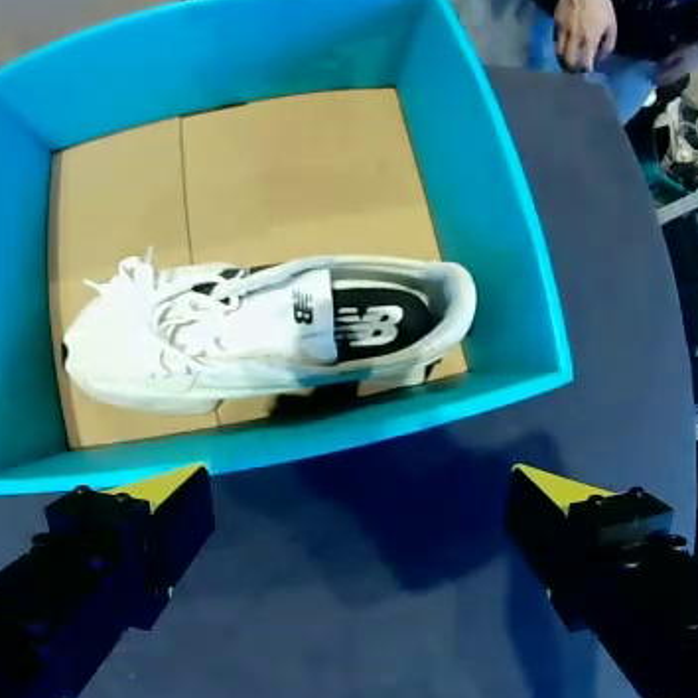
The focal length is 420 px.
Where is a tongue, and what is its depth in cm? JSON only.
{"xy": [286, 320], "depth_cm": 22.7}
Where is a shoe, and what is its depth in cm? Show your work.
Location: (182, 340)
Edges: (268, 267), (269, 395)
Size in pixels = √((269 − 268)² + (395 − 267)²) = 128 px
Actual size ≈ 7.8 cm
Distance = focal length × actual size ÷ size in pixels = 420 × 7.8 ÷ 128 = 25.6 cm
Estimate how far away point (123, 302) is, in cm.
23.3
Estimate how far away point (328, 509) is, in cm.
31.8
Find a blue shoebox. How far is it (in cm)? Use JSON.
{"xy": [186, 58], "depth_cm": 26.0}
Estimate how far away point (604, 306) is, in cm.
38.6
